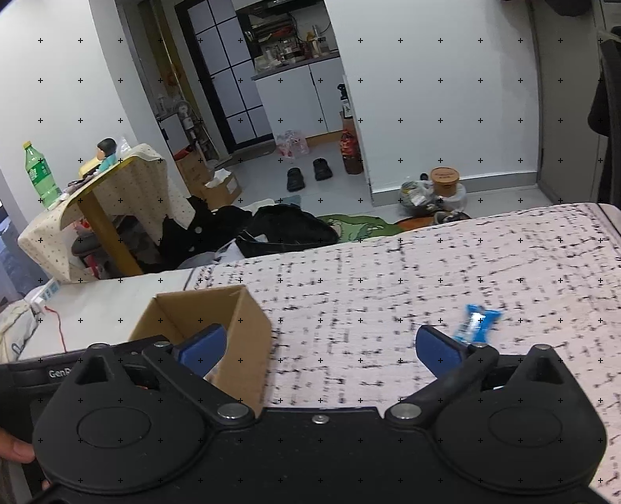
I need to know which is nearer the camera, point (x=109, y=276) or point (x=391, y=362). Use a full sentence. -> Between point (x=391, y=362) and point (x=109, y=276), the nearer to the camera turns out to be point (x=391, y=362).
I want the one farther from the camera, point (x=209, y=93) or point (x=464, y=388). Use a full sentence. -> Of the two, point (x=209, y=93) and point (x=464, y=388), the farther is point (x=209, y=93).
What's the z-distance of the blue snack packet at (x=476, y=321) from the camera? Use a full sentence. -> The distance from the camera to the blue snack packet at (x=476, y=321) is 10.8 inches.
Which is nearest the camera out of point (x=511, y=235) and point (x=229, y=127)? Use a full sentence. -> Looking at point (x=511, y=235) and point (x=229, y=127), what sits nearer the lens is point (x=511, y=235).
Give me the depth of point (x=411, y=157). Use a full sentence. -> In this image, the depth of point (x=411, y=157) is roughly 50.7 inches.
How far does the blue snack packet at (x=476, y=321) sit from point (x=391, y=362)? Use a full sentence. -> The estimated distance from the blue snack packet at (x=476, y=321) to point (x=391, y=362) is 4.2 inches.
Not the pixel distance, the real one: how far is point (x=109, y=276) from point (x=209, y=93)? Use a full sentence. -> Measured point to point, point (x=109, y=276) and point (x=209, y=93) are 93.8 inches apart.
